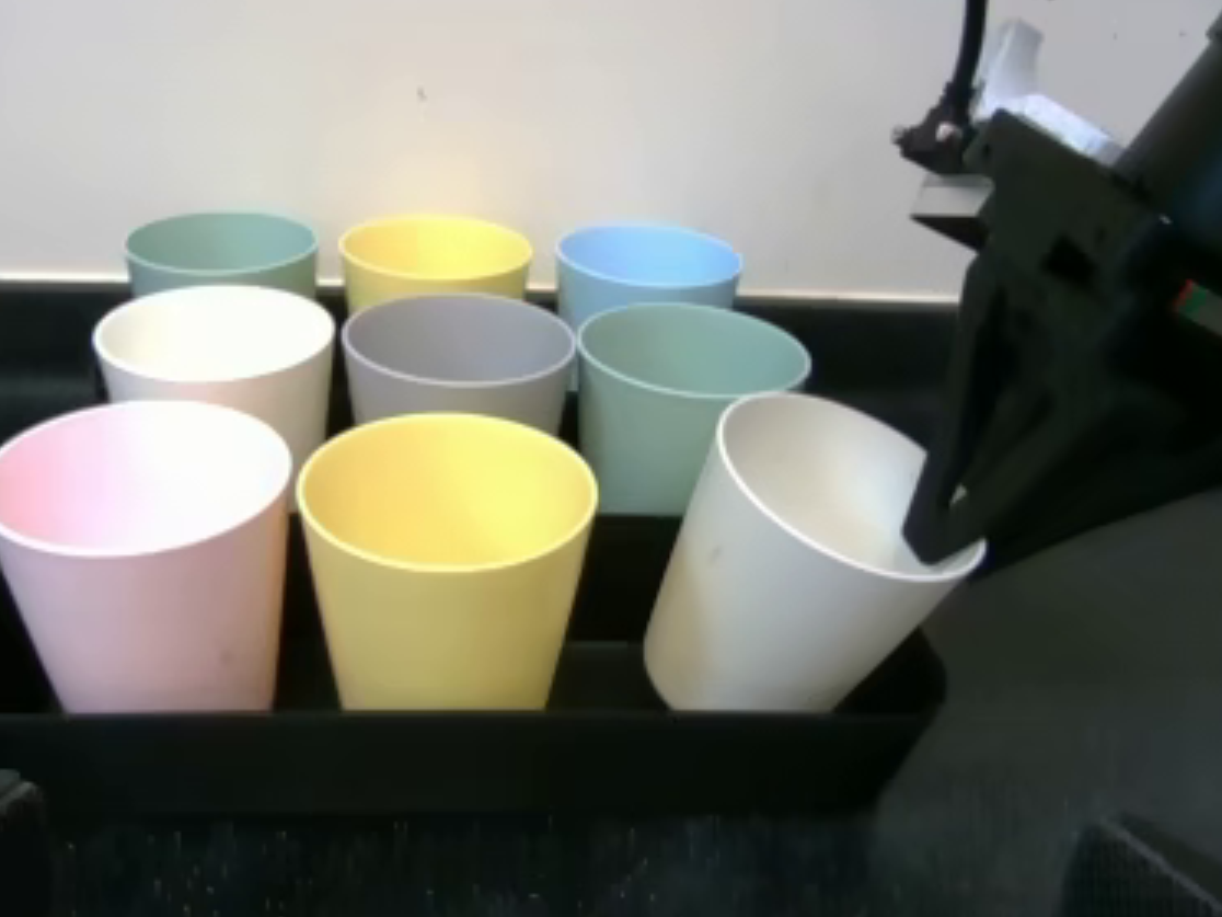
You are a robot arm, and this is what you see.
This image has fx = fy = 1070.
required jaw opening for the white cup at (790, 563): 6 cm
sensor-to-black tray at (454, 744) distance: 27 cm
depth at the white cup at (790, 563): 25 cm
point-to-point distance the black tray at (454, 744)–the white cup at (790, 563): 9 cm
